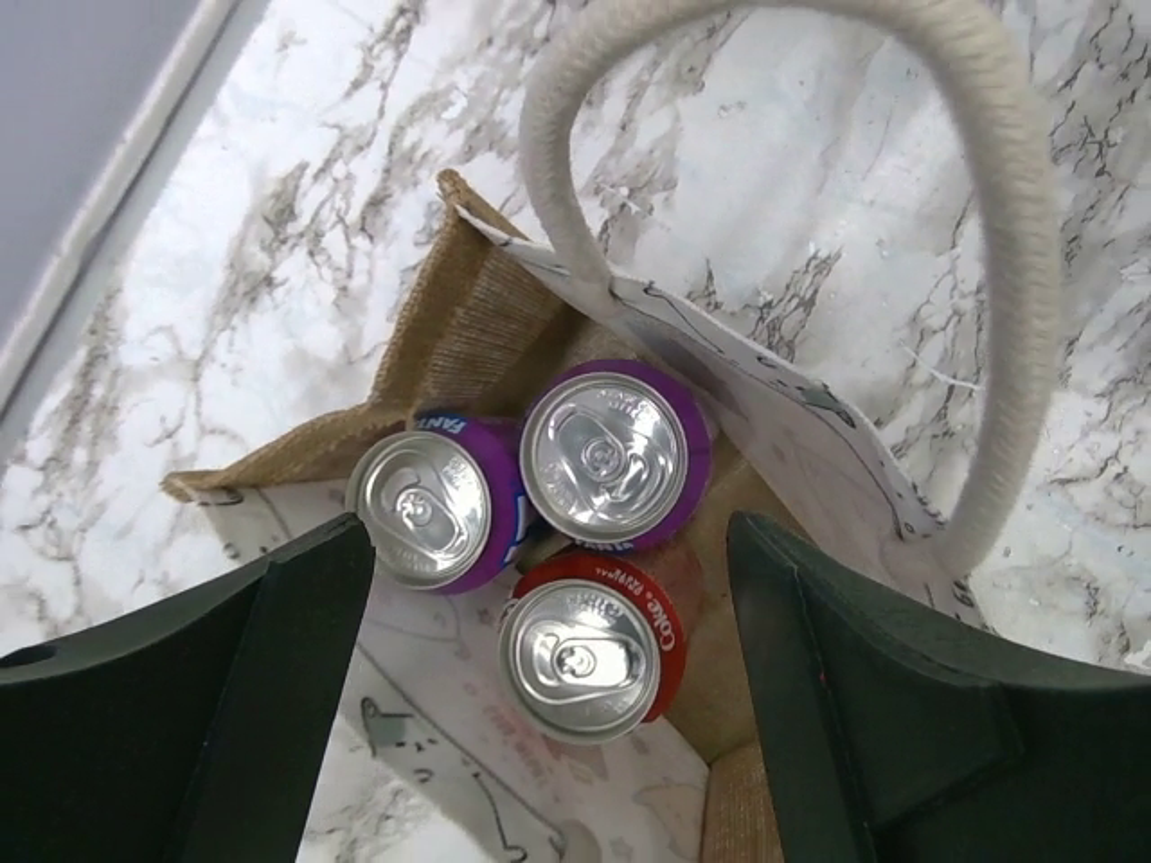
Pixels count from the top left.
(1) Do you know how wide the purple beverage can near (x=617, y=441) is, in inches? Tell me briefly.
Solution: 2.4 in wide.
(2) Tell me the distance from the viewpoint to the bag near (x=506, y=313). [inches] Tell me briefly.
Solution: Estimated at 10.1 in.
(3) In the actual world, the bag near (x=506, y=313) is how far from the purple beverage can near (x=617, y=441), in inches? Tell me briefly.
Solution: I'd say 2.8 in.
